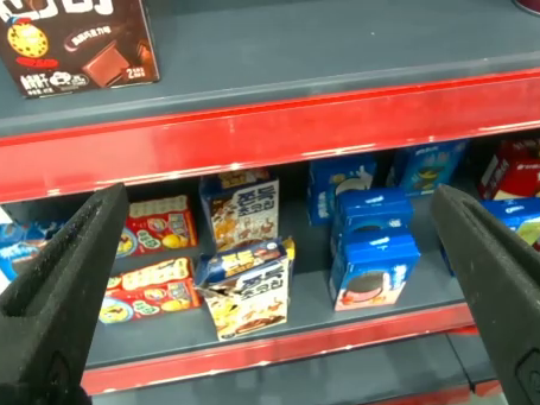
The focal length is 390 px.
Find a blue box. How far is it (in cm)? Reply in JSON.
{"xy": [340, 173], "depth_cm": 57.9}
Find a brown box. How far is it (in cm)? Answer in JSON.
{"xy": [74, 45], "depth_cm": 22.0}
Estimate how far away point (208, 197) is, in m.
0.51
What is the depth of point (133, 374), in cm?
53.4
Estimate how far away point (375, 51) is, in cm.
26.3
